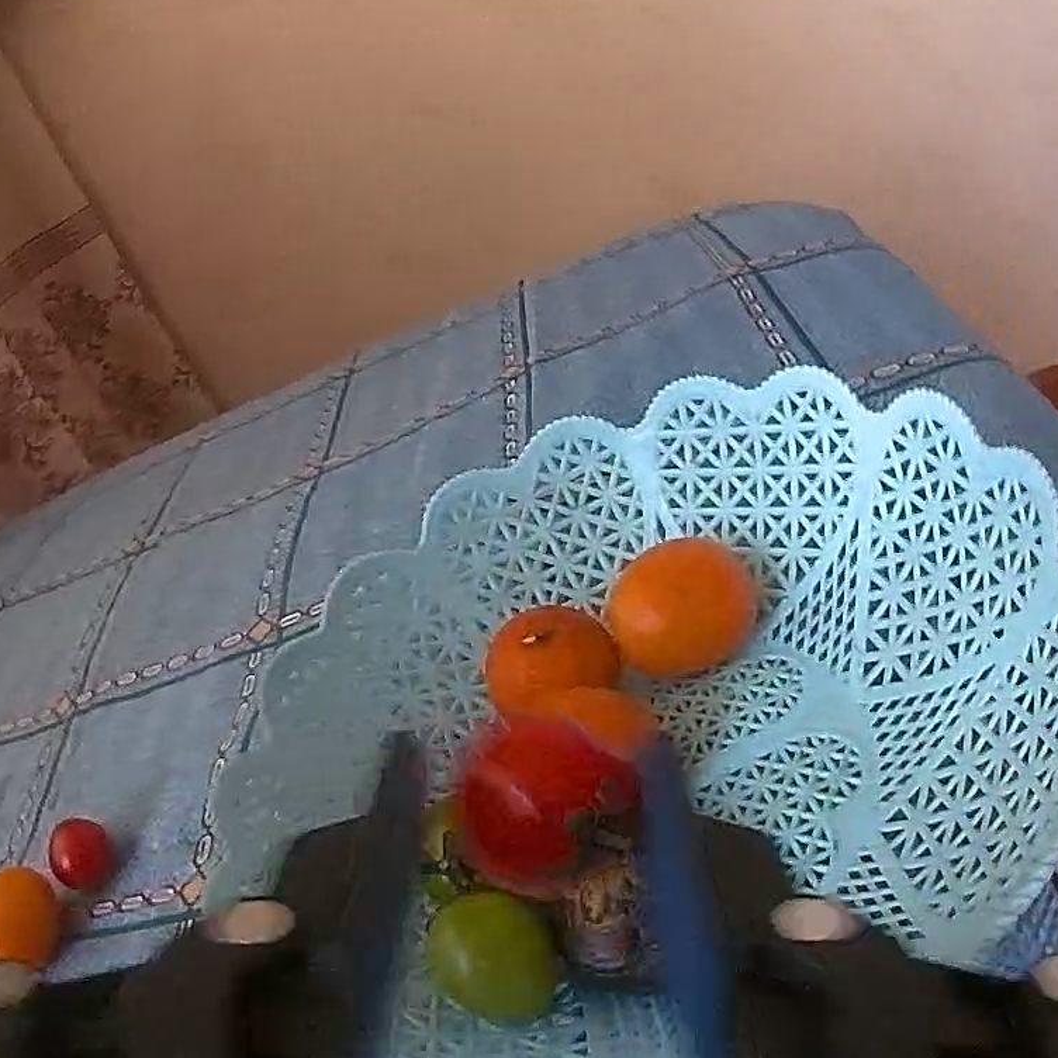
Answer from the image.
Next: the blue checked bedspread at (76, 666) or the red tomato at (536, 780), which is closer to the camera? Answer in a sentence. The red tomato is closer.
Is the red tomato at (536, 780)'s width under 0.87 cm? nope
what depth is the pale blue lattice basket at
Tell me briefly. About 19.2 cm.
